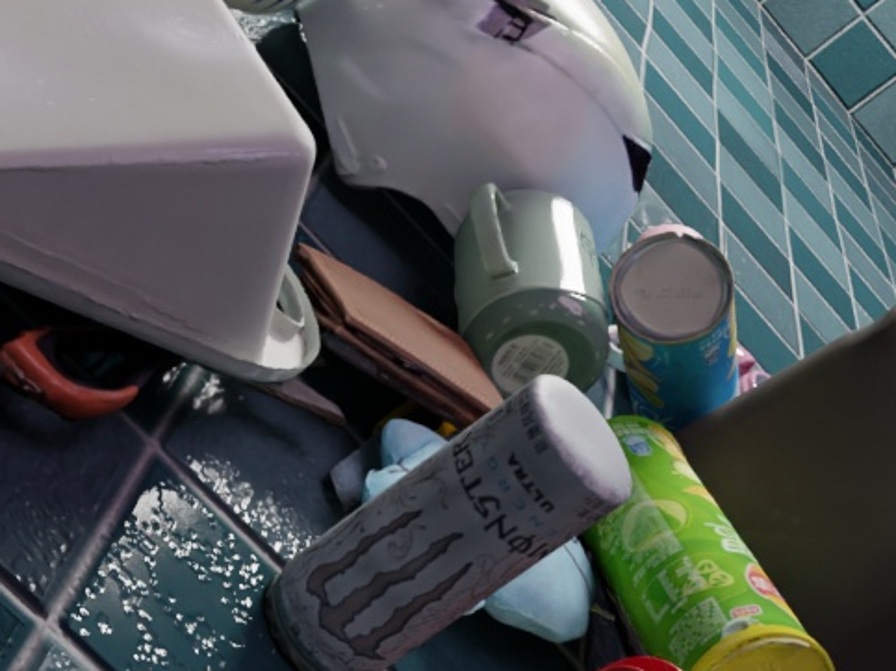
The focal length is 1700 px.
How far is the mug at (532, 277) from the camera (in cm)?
93.3
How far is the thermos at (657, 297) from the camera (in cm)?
122.6
